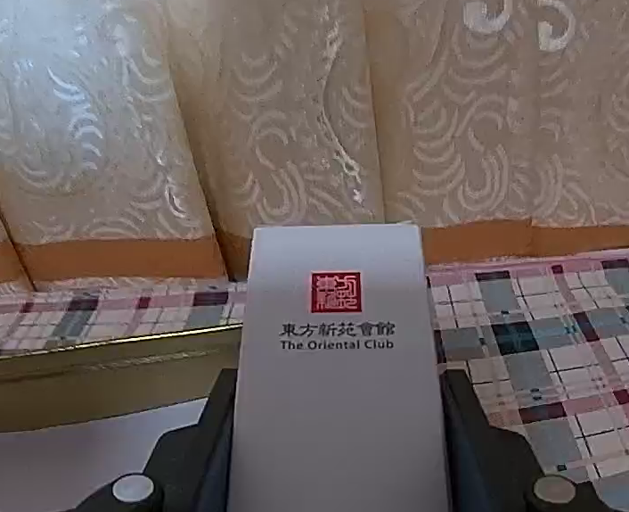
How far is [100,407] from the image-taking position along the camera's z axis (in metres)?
0.224

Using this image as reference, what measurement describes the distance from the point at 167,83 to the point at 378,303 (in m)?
0.213

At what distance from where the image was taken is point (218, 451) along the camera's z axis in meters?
0.091

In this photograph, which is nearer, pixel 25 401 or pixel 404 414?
pixel 404 414

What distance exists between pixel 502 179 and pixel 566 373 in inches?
4.67

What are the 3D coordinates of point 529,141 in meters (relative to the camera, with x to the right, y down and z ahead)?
(0.121, -0.064, 0.288)

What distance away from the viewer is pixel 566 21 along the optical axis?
247mm

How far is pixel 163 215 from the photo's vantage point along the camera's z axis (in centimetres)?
31.9

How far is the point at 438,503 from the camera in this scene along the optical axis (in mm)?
89

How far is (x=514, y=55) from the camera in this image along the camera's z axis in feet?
0.847

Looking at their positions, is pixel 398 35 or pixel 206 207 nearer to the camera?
pixel 398 35

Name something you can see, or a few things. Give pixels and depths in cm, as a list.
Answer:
- white box (342, 396): 10.4 cm

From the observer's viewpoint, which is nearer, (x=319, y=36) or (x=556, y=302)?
(x=319, y=36)

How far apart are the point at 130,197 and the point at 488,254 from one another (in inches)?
8.69

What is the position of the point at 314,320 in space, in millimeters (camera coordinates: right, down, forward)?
(0, 14, 116)

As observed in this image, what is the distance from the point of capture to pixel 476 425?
0.304ft

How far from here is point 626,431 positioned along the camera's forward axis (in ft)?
0.667

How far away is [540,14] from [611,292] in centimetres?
16.4
